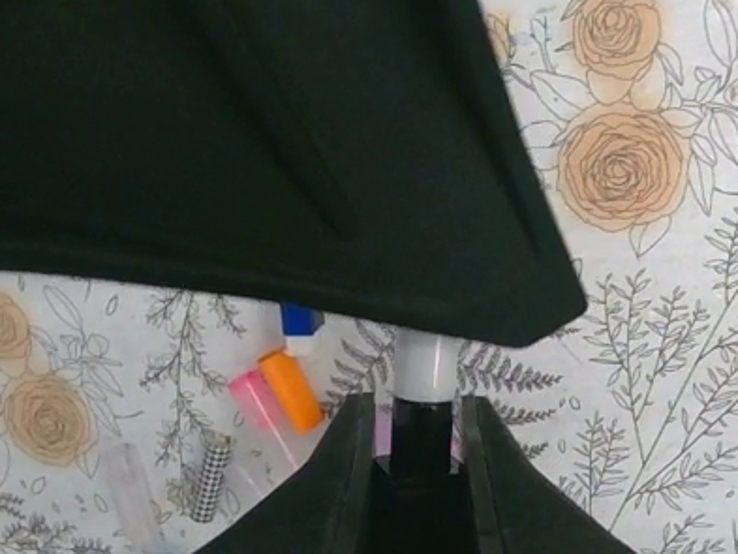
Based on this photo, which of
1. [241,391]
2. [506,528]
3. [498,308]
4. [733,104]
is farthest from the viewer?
[241,391]

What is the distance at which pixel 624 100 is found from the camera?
0.244 meters

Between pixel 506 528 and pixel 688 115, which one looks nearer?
pixel 506 528

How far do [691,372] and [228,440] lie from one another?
17.0cm

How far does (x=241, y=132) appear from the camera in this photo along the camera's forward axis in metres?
0.090

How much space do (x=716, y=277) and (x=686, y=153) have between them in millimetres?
41

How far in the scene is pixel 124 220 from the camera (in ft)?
0.301

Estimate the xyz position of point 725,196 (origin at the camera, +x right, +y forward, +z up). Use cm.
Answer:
(11.1, 24.2, 2.5)

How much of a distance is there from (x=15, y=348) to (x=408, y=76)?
0.275 m

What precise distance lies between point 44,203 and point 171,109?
1.7 cm

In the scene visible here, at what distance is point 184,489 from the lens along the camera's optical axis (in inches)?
12.57

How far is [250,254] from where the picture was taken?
0.096m

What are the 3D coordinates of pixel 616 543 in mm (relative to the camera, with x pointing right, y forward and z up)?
(25, 77, -27)

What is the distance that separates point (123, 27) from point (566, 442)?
0.748 ft

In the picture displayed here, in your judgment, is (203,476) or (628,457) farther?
(203,476)

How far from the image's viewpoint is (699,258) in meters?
0.249

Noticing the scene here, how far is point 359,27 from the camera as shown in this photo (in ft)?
0.292

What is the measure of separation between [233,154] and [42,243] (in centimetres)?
2.2

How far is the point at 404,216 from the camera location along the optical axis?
98 mm

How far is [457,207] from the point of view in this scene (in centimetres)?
9.9

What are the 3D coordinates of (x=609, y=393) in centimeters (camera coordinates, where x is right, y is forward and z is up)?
(8.2, 26.7, -4.0)

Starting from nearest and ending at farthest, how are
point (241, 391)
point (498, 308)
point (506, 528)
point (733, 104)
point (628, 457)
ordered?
point (506, 528), point (498, 308), point (733, 104), point (628, 457), point (241, 391)

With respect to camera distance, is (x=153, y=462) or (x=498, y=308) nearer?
(x=498, y=308)
